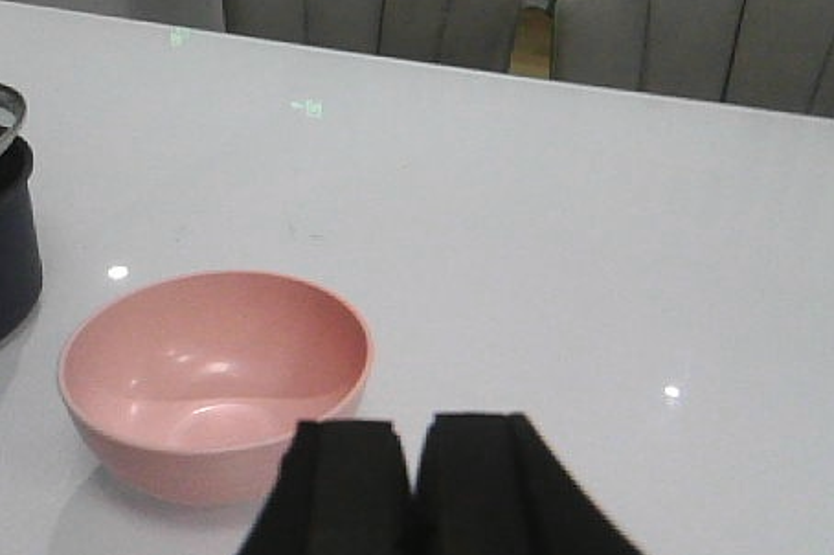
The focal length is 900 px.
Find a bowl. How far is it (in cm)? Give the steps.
Pixel: (190, 379)
Edges: (108, 469), (312, 283)
Size in pixels = sqrt((312 - 108)^2 + (469 - 283)^2) = 276 px
True size ≈ 13.0 cm
Depth = focal length * true size / size in pixels = 900 * 13.0 / 276 = 42.4 cm
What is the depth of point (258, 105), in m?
0.822
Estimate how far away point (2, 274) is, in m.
0.464
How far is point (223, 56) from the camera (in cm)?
94.7
